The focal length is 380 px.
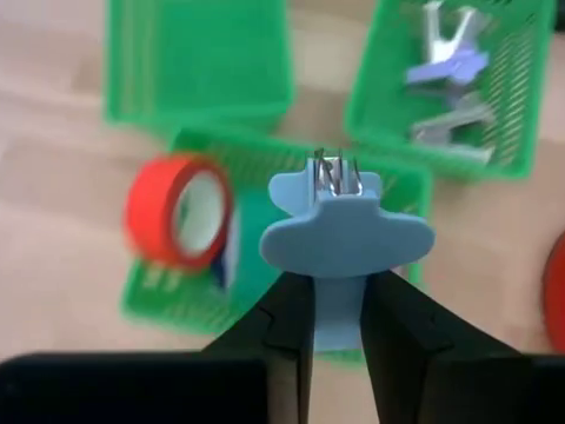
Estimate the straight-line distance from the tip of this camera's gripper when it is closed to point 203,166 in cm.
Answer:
12.2

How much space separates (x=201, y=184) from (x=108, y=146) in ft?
0.38

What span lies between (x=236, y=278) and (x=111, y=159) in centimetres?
15.5

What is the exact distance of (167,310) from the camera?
0.672 feet

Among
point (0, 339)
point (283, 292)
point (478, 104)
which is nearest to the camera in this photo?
point (283, 292)

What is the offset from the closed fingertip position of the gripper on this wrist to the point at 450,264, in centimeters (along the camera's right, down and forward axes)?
(10.0, 1.8, 14.9)

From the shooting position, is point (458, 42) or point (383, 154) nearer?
point (383, 154)

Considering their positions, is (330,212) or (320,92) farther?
(320,92)

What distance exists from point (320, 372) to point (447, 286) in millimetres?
103

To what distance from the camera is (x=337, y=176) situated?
93 mm

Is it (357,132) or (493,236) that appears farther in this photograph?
(493,236)

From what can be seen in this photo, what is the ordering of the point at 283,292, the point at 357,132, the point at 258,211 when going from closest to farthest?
the point at 283,292, the point at 258,211, the point at 357,132

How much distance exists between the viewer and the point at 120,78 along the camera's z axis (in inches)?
9.45

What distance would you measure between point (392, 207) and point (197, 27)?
20.9 centimetres

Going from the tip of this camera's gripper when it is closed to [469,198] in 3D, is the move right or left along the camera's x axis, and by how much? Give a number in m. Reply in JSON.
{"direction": "right", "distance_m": 0.119}

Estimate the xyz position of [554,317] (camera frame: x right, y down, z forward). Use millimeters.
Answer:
(181, 70, 241)

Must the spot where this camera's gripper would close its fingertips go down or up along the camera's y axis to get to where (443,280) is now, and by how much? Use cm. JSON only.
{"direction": "down", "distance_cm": 2.9}

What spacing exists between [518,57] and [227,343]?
30.8 centimetres

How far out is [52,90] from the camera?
29.5cm

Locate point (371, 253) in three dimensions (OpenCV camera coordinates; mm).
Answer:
(20, 10, 87)

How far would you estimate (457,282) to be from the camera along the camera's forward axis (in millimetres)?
255

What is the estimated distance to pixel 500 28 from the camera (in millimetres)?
286

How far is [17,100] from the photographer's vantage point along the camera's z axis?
0.962 feet

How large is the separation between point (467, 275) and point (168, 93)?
0.830ft

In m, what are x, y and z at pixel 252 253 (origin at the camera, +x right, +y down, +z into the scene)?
(-0.014, 0.020, 0.183)

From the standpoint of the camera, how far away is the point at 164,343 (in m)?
0.25

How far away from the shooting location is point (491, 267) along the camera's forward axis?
25.6 cm
